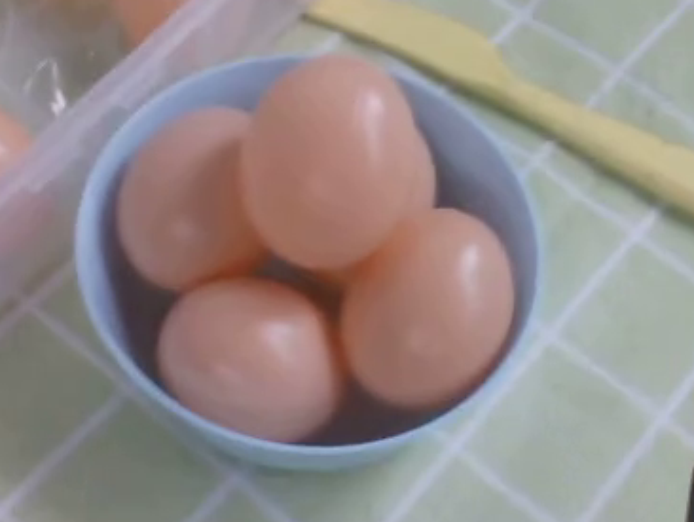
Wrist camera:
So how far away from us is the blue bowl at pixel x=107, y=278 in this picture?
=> Around 305 millimeters.
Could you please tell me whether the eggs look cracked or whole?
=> Whole
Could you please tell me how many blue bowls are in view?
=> There is one blue bowl.
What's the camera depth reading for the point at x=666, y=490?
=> That's 322 millimeters.
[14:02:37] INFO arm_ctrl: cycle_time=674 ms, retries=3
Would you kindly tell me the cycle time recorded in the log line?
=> The recorded cycle time is 674 ms.
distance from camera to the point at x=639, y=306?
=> 351 millimeters.
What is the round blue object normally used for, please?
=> Holding food
